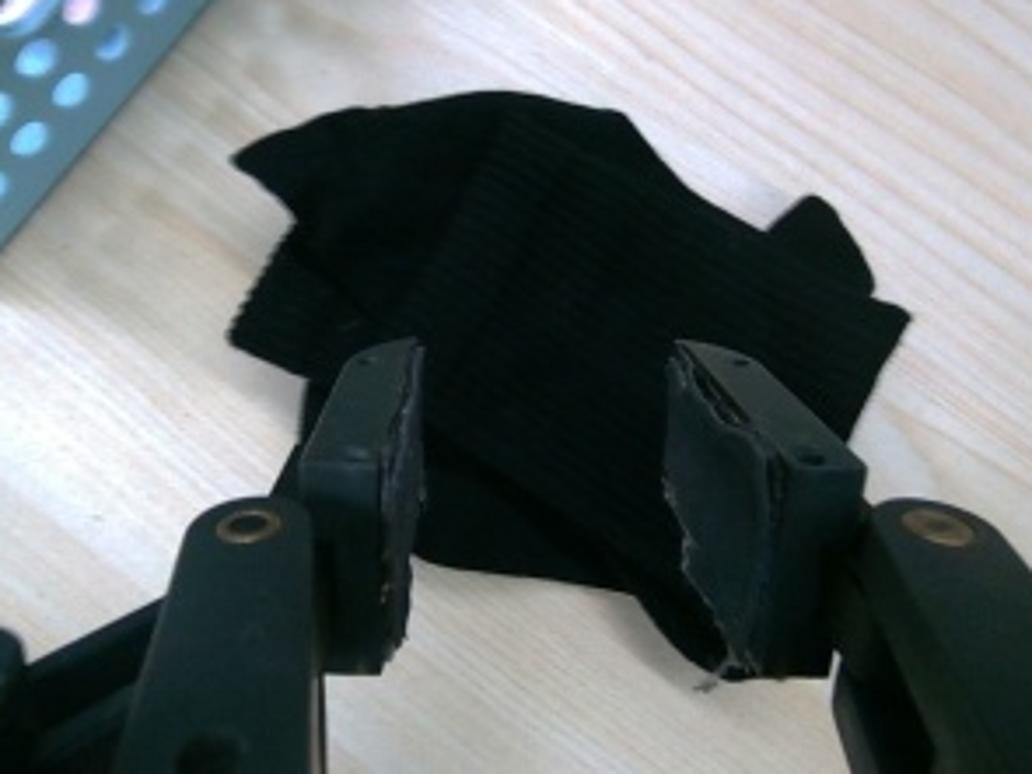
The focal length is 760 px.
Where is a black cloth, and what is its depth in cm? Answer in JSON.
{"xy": [502, 236], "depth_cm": 16.7}
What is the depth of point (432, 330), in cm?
16.6
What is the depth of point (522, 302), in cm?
16.8
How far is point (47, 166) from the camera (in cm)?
18.7
